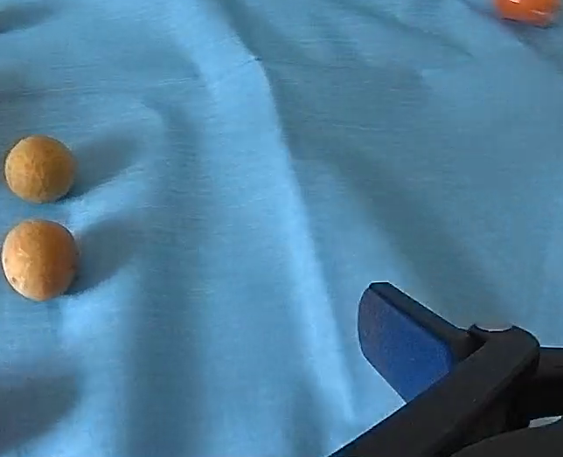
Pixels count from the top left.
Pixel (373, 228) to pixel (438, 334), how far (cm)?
12.9
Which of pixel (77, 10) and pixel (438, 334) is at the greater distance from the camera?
pixel (77, 10)
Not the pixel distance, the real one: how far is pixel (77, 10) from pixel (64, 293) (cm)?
16.6
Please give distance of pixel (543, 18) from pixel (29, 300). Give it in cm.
29.0
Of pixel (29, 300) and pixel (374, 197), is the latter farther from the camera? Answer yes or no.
Yes.
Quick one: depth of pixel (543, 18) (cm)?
32.4
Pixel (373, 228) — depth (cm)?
23.7
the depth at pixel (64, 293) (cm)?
21.1
